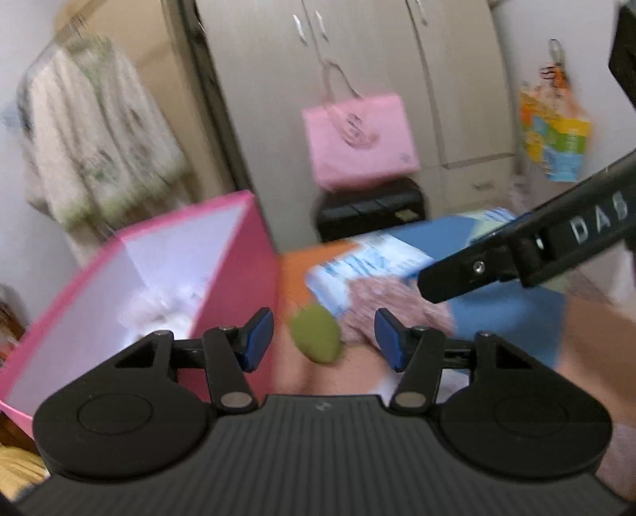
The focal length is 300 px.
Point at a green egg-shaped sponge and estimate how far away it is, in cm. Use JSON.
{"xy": [314, 330], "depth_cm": 22.8}
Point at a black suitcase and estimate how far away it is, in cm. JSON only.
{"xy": [396, 203], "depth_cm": 83.7}
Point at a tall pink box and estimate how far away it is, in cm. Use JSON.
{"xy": [215, 244], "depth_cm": 34.4}
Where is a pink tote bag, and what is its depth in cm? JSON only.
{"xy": [361, 140], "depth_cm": 85.3}
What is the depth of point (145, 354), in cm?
7.9
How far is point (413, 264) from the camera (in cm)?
29.5
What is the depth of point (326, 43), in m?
0.806
